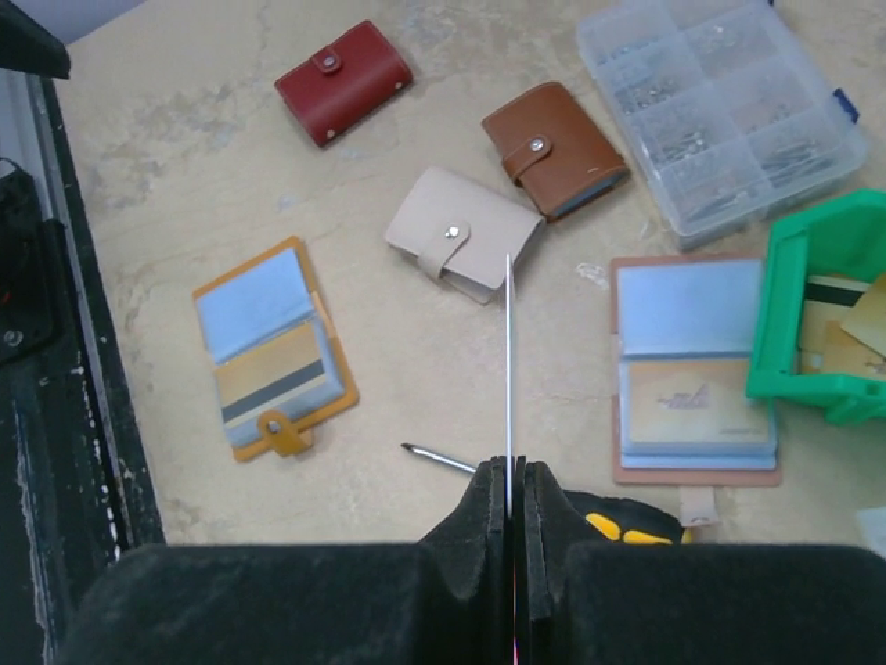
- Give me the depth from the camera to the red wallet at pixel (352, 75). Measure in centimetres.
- ~52.0 cm
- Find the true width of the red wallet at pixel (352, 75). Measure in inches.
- ~2.9 in
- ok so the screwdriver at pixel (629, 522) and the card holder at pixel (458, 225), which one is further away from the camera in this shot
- The card holder
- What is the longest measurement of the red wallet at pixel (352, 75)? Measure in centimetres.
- ~10.5 cm
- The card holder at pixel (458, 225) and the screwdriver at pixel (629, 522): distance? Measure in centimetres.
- ~24.1 cm
